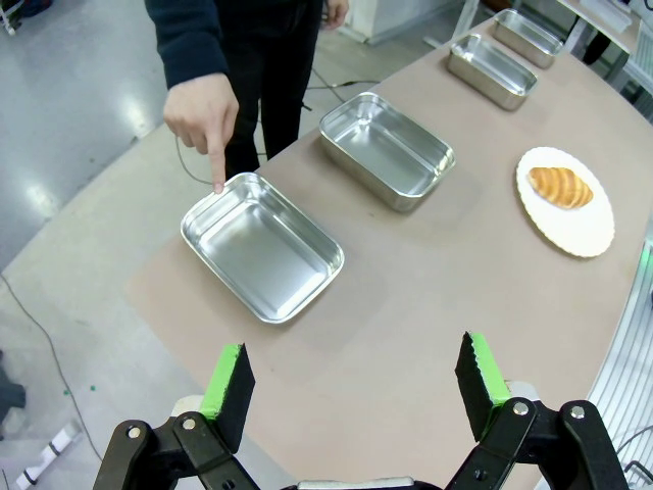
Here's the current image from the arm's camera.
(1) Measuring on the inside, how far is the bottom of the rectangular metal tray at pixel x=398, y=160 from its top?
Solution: 5.3 cm.
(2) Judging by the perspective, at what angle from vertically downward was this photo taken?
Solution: 26 degrees.
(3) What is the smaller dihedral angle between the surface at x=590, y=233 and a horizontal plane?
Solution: 7 degrees.
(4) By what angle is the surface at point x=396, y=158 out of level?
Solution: 1 degree.
